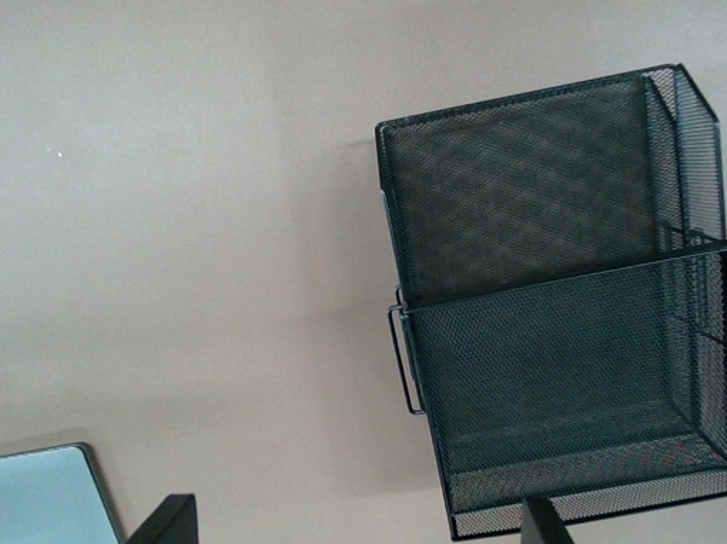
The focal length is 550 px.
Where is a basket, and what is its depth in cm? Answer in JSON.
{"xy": [573, 312], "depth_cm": 54.7}
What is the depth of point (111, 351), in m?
0.567
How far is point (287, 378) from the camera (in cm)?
57.3
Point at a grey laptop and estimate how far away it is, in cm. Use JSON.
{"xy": [24, 516], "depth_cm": 60.8}
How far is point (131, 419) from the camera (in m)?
0.587
